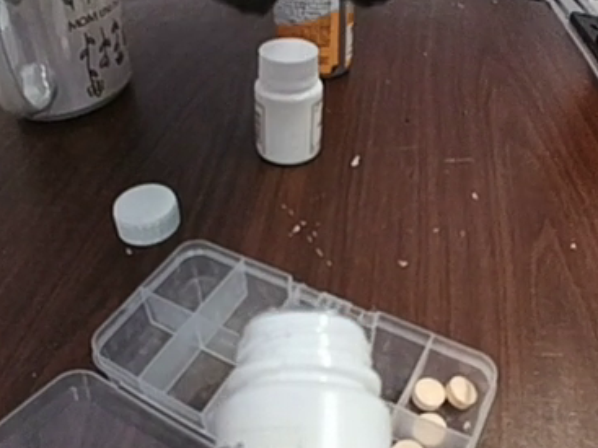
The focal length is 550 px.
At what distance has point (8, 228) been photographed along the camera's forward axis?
0.819ft

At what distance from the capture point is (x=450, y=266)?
228mm

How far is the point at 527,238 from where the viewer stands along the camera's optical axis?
24.1 centimetres

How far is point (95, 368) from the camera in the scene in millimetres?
188

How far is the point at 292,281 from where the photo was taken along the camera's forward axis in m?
0.215

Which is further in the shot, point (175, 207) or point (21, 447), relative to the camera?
point (175, 207)

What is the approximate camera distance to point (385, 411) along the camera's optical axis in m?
0.091

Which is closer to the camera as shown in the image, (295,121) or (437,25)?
(295,121)

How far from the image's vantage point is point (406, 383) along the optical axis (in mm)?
180

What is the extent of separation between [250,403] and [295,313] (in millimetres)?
19

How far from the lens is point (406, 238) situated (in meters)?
0.242

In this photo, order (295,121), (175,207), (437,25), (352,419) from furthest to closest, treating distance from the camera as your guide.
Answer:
1. (437,25)
2. (295,121)
3. (175,207)
4. (352,419)

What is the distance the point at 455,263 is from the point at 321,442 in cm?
16.3

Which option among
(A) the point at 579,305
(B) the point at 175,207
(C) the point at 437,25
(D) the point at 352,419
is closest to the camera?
(D) the point at 352,419

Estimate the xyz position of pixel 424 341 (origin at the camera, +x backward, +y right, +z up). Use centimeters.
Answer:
(-19.5, 4.6, -4.3)

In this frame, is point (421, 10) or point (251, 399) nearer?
point (251, 399)

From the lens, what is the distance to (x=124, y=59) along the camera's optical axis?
0.338 m

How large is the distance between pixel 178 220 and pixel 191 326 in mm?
64

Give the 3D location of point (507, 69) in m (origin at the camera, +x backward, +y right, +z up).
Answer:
(-0.388, 0.158, 0.120)

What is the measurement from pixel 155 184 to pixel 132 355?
107mm

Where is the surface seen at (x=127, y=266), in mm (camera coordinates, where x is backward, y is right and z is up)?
(-229, -74, -18)

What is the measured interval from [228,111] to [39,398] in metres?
0.206

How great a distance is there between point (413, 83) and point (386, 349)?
223mm
